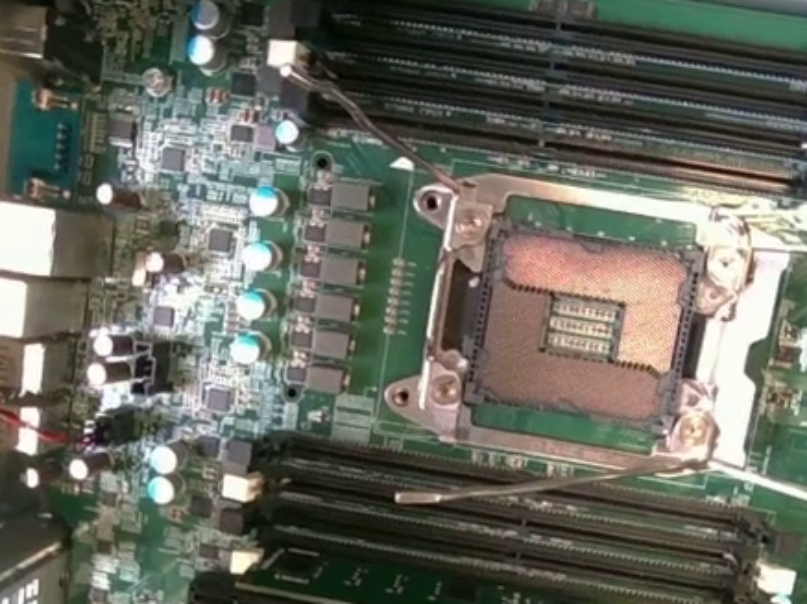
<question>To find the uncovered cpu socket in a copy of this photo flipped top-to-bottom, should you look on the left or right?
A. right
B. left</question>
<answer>A</answer>
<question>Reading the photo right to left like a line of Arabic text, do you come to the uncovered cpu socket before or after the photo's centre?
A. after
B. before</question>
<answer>B</answer>
